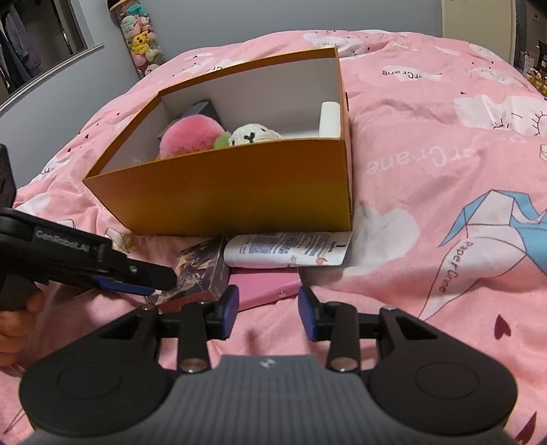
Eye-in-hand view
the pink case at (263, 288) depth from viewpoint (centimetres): 21.2
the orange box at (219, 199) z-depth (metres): 0.230
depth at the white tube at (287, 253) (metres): 0.212
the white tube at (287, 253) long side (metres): 0.114
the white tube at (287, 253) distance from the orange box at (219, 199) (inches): 3.1
